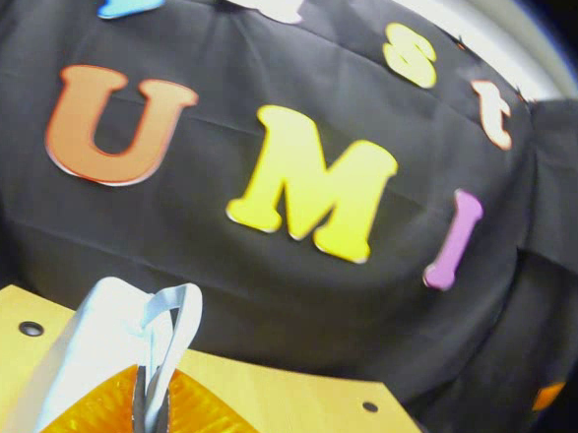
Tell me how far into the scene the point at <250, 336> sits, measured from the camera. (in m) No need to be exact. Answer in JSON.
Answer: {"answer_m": 0.65}
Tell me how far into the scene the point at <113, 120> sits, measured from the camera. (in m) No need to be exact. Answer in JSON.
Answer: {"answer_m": 0.52}
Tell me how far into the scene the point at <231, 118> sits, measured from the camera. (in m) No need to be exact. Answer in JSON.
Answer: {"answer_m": 0.59}
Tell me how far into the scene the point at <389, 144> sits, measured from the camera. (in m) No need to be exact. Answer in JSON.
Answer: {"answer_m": 0.71}
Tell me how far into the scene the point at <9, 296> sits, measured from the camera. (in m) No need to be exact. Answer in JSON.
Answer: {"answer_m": 0.41}
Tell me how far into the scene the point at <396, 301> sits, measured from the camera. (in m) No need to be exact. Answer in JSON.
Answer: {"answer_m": 0.74}
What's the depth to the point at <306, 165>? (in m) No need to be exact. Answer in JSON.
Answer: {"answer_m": 0.64}
